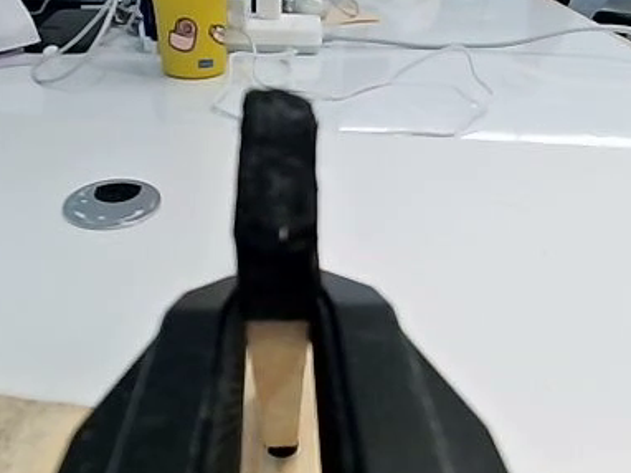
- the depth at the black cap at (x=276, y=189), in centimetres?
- approximately 8.1 cm
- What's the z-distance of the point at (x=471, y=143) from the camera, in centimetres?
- approximately 41.6 cm
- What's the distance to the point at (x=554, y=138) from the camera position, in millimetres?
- approximately 434 mm
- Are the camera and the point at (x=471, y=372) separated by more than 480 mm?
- no
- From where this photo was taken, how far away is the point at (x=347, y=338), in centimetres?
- approximately 7.7 cm
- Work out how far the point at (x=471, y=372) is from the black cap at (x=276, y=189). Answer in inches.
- approximately 6.4 in
